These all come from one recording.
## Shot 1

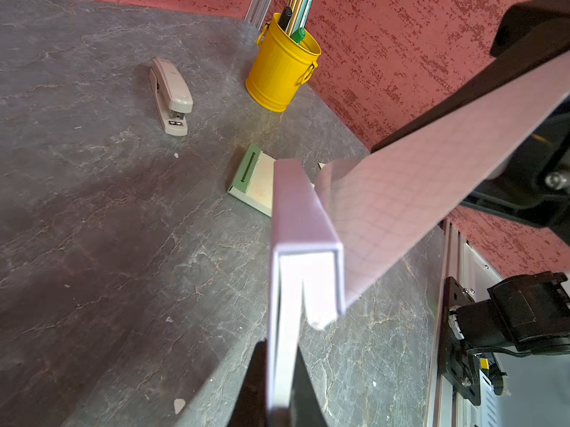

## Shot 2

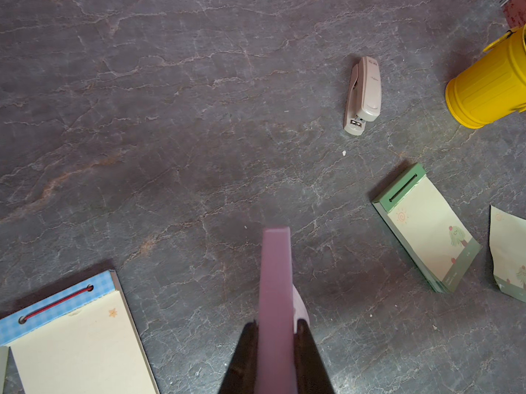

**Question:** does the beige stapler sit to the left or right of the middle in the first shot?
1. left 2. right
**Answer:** 1

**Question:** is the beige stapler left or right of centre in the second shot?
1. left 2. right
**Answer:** 2

